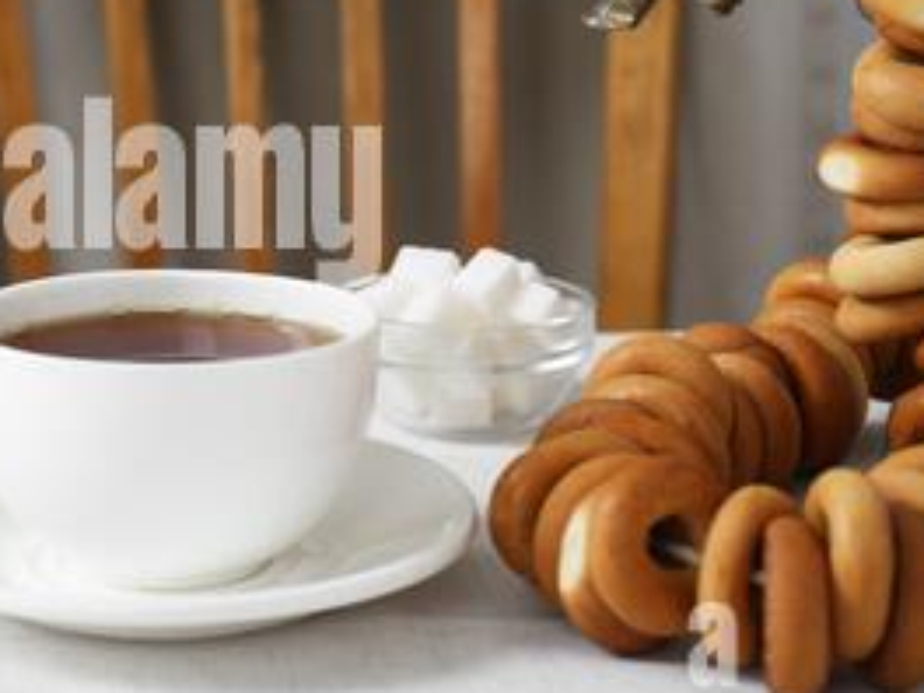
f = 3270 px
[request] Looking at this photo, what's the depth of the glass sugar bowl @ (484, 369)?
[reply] 38 in.
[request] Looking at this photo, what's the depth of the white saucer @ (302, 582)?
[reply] 33 in.
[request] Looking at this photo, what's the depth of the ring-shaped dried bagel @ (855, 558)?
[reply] 30 in.
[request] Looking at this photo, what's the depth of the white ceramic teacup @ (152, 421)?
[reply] 31 in.
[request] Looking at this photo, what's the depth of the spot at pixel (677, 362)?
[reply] 34 in.
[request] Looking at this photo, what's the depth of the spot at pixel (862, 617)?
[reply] 30 in.
